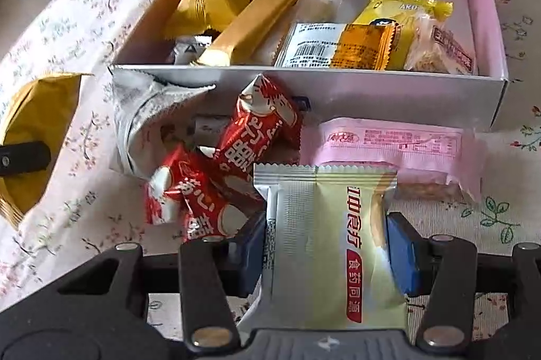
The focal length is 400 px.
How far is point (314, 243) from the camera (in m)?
0.125
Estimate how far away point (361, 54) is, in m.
0.225
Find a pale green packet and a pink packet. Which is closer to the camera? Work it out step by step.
Pale green packet: pixel (325, 259), depth ≈ 12.2 cm
Pink packet: pixel (437, 161), depth ≈ 18.6 cm
Comparison: 12.2 < 18.6
Answer: pale green packet
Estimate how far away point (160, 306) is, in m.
0.185
